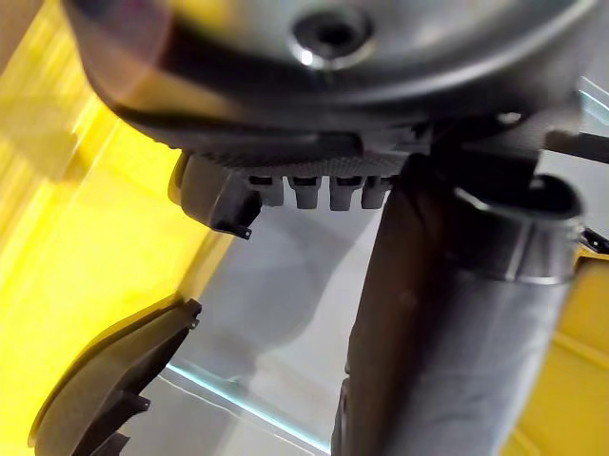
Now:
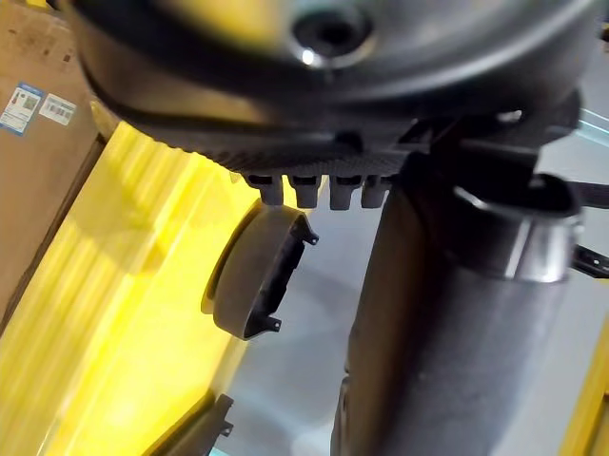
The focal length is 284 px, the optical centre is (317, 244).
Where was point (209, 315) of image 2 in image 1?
[177, 206]
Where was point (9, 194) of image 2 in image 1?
out of view
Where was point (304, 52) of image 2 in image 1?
moved
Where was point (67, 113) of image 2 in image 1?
out of view
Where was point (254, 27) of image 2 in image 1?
moved
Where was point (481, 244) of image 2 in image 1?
on the gripper
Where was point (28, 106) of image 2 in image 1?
out of view
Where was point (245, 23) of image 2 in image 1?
moved
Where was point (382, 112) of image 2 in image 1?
on the gripper
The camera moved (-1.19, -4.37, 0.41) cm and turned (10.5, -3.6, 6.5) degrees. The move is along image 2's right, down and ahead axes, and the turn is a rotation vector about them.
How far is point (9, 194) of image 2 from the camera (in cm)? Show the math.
In image 1: out of view, so can't triangulate
Estimated depth ≈ 30.9 cm
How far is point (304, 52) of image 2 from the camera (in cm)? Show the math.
In image 1: it moved, so can't triangulate
Estimated depth ≈ 4.2 cm
